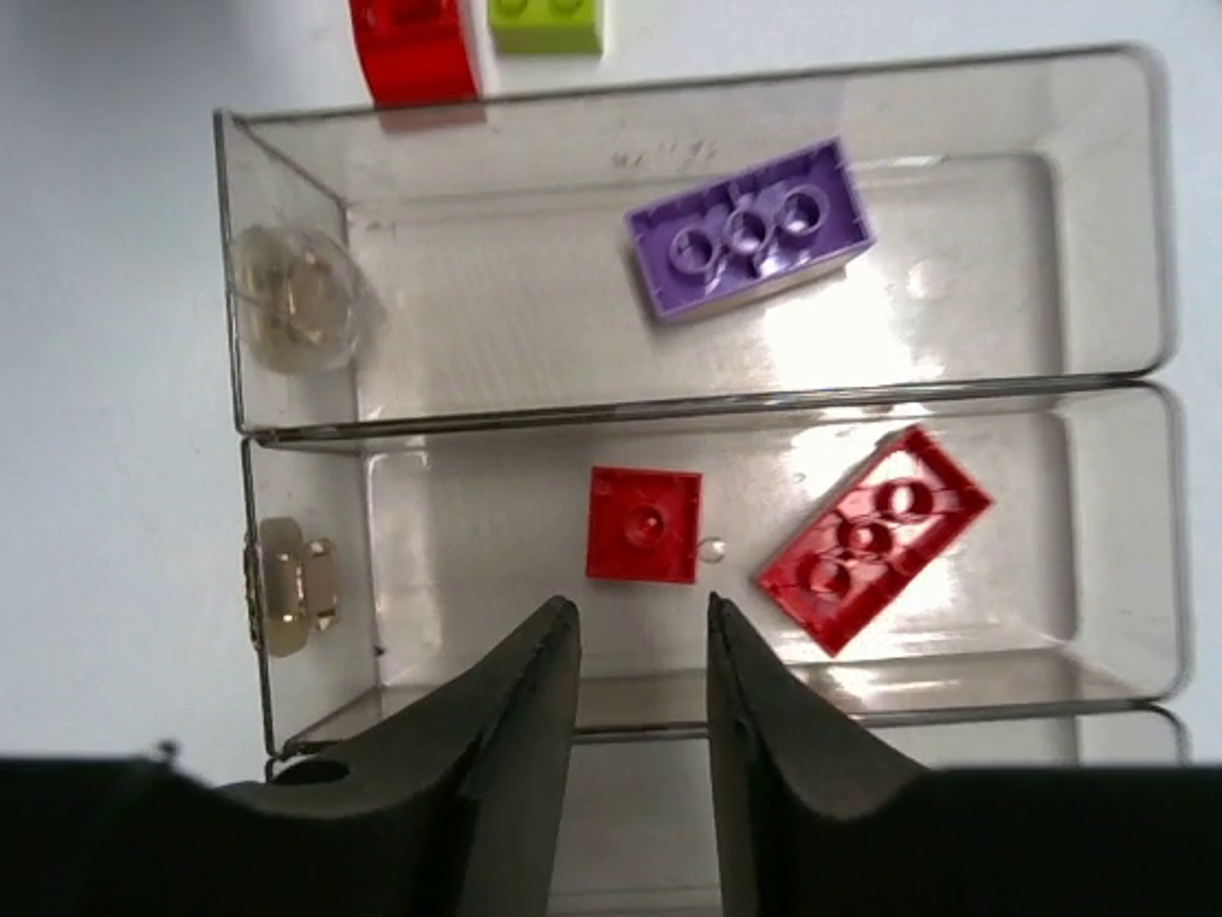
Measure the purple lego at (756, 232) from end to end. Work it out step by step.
Physical span ≈ 6.4 cm
Edge pixels: (642, 273), (855, 197)
Span in pixels = √((855 - 642)² + (273 - 197)²) = 226 px
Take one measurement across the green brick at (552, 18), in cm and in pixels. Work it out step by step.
Physical span ≈ 3.3 cm
Edge pixels: (489, 18), (601, 18)
Span in pixels = 601 - 489 = 112 px
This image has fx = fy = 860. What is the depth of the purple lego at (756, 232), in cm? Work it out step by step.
Depth = focal length · physical span / span in pixels = 860 · 6.4 / 226 = 24.4 cm
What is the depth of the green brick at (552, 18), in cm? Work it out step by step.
Depth = focal length · physical span / span in pixels = 860 · 3.3 / 112 = 25.3 cm
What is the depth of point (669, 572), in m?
0.249
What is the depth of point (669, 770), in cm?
27.4
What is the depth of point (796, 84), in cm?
20.6
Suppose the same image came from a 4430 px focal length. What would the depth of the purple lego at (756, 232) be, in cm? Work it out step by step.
Depth = focal length · physical span / span in pixels = 4430 · 6.4 / 226 = 125.5 cm
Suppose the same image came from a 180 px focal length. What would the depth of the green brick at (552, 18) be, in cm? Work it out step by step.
Depth = focal length · physical span / span in pixels = 180 · 3.3 / 112 = 5.3 cm
